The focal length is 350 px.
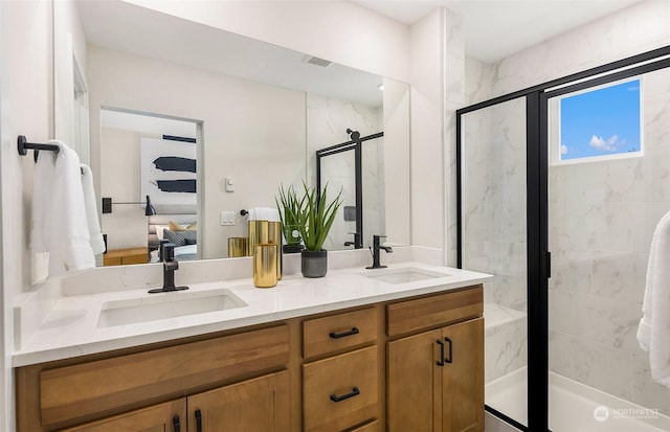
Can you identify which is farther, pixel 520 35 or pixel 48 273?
pixel 520 35

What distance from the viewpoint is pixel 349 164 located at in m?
2.08

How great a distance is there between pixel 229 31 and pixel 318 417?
67.5 inches

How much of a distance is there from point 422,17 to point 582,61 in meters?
1.17

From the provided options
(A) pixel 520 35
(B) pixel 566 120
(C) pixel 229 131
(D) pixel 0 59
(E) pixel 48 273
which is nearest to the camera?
(D) pixel 0 59

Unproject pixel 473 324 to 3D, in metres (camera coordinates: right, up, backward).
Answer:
(0.68, -0.54, -1.70)

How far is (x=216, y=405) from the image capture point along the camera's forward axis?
3.37 ft

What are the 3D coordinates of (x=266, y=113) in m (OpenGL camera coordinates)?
(-0.36, 0.54, -1.80)

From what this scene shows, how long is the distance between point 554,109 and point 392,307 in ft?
4.47

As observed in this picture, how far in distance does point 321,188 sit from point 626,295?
1.87 m

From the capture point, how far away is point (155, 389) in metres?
0.95

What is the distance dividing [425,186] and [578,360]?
1408mm

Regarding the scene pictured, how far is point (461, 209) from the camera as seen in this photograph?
222 centimetres

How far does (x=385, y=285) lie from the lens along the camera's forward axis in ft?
5.08

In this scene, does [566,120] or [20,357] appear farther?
[566,120]

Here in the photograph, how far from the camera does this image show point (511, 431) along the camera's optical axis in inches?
72.6

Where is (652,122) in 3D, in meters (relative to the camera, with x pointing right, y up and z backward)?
(1.75, 0.51, -1.90)

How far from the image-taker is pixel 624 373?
80.0 inches

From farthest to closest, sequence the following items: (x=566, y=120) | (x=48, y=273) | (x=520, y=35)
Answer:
(x=520, y=35) → (x=566, y=120) → (x=48, y=273)

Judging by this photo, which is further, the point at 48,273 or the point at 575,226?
the point at 575,226

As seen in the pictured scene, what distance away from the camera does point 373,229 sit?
2170 mm

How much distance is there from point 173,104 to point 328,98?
84 centimetres

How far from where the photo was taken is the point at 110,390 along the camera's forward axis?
90 cm
